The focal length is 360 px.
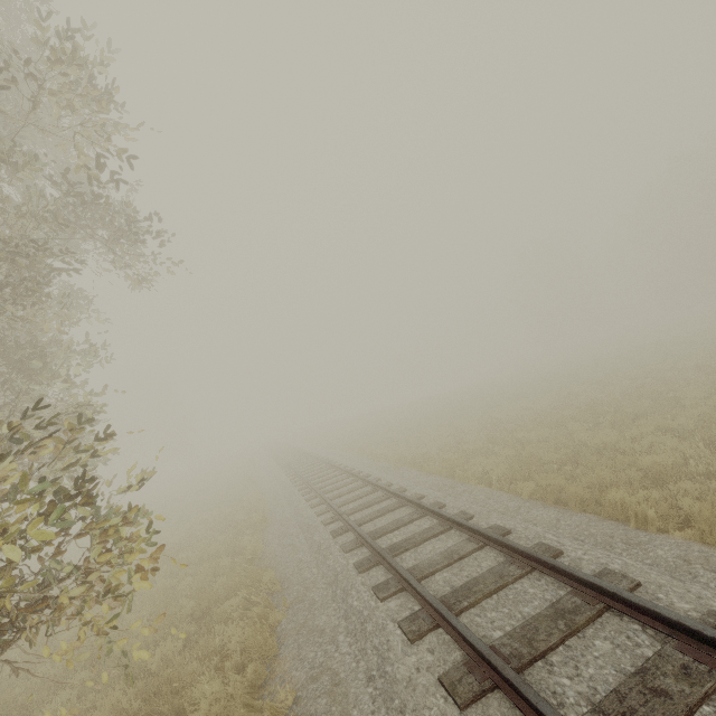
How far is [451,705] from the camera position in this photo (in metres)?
3.37

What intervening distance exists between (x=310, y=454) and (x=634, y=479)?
18592mm

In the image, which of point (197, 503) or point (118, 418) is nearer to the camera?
point (197, 503)

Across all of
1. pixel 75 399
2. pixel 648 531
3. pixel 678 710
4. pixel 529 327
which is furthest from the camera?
pixel 529 327

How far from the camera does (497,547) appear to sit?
5.64 m

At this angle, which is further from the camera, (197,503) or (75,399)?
(197,503)

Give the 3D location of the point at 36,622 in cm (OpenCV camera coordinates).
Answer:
(-329, 270, 366)

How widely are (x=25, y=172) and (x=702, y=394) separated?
18273mm

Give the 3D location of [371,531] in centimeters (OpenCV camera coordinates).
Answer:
(31, 383, 789)

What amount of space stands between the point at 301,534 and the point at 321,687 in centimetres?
572

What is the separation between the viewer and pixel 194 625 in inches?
276

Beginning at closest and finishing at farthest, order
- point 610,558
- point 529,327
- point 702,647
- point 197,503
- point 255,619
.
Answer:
point 702,647 → point 610,558 → point 255,619 → point 197,503 → point 529,327

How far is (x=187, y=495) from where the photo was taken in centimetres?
2541

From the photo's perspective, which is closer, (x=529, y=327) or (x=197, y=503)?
(x=197, y=503)

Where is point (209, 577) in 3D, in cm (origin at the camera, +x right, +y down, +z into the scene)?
(-382, 566, 922)

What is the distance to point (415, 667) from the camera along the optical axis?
3.94m

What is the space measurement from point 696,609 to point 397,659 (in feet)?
10.2

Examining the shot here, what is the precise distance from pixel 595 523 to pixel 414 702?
415cm

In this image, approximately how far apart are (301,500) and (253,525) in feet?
6.15

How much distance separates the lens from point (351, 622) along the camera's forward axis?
17.2 ft
